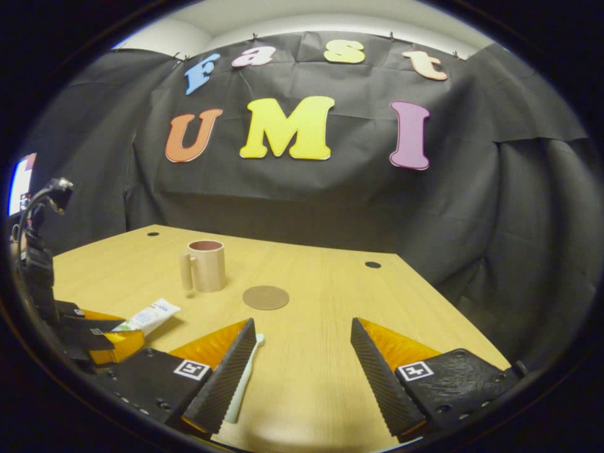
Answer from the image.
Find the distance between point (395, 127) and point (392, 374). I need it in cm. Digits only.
80.8
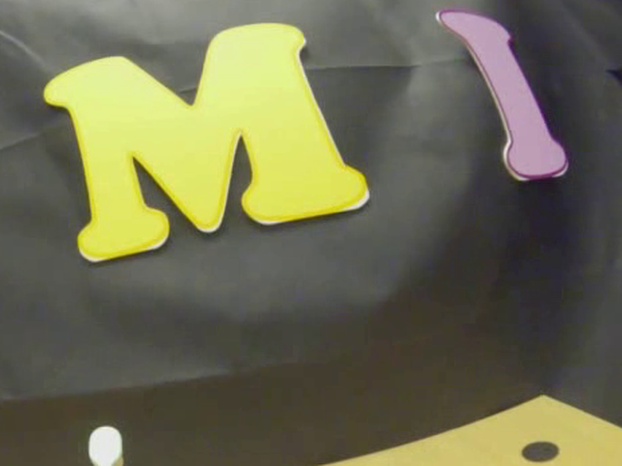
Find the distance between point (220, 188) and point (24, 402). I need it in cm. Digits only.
41.2
